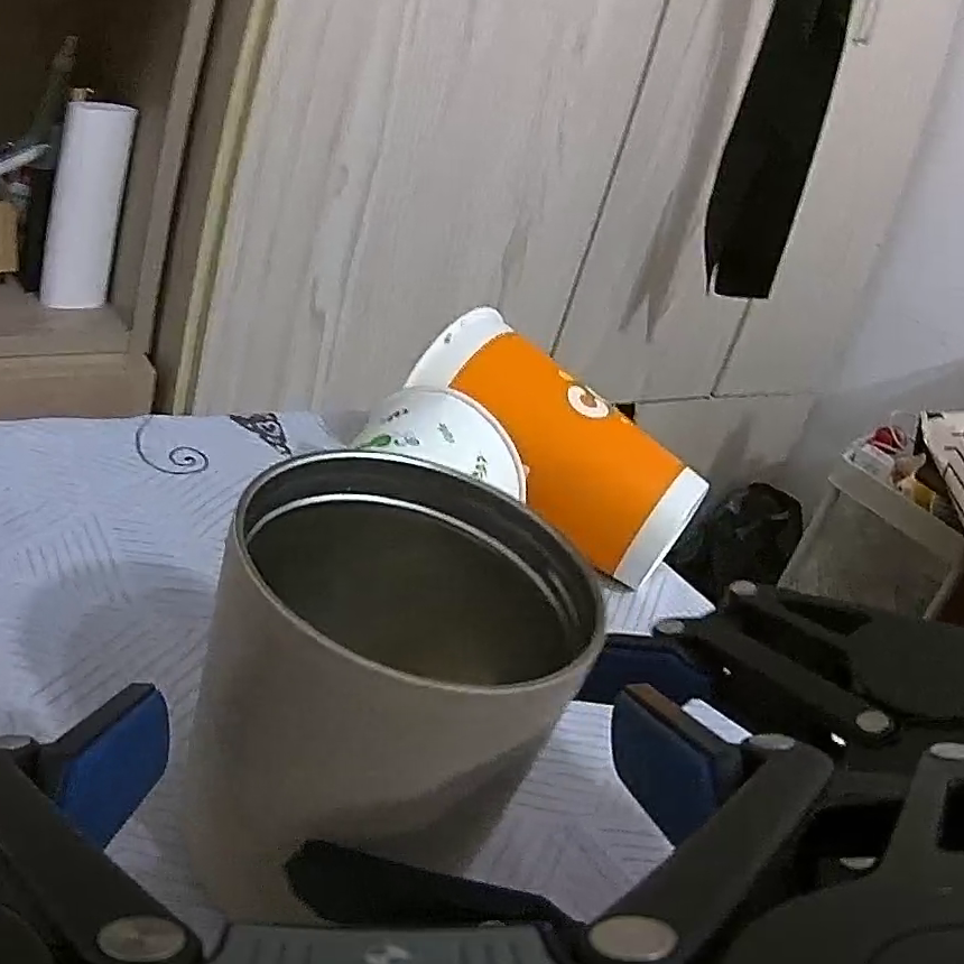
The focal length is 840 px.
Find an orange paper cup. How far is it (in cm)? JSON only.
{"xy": [604, 484], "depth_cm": 36.2}
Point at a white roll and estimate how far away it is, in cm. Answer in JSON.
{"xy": [100, 130], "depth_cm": 61.6}
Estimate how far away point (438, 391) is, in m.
0.343
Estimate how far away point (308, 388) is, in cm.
72.7
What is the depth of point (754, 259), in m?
0.772
